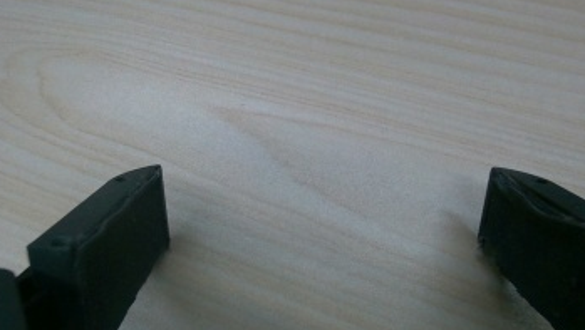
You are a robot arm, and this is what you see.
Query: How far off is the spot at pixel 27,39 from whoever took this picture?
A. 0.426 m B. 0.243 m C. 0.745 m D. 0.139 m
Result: D
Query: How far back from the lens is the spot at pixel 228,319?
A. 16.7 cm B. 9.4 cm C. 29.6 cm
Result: B
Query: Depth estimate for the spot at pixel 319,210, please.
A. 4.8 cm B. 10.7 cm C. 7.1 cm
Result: B
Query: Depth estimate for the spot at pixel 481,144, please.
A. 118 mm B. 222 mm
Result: A
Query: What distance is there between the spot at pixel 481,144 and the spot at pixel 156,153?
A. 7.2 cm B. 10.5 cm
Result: B
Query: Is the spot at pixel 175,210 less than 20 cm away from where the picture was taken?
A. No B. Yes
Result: B
